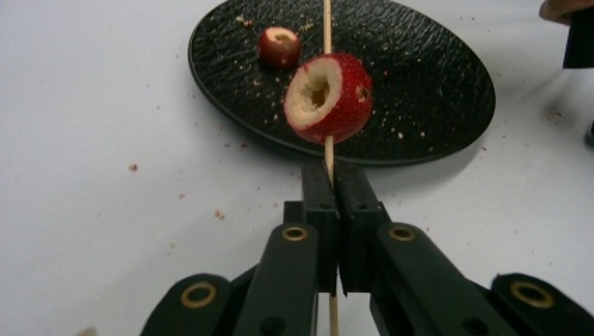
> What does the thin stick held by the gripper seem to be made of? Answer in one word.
Wood
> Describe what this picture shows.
A black gripper holds a thin stick with a red, pale-fleshed piece that looks like fruit on it, in front of a dark plate with a smaller red piece on it.
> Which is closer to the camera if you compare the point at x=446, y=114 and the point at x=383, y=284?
The point at x=383, y=284 is in front.
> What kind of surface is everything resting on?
A plain white surface with crumbs
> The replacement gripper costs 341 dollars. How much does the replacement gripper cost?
341 dollars
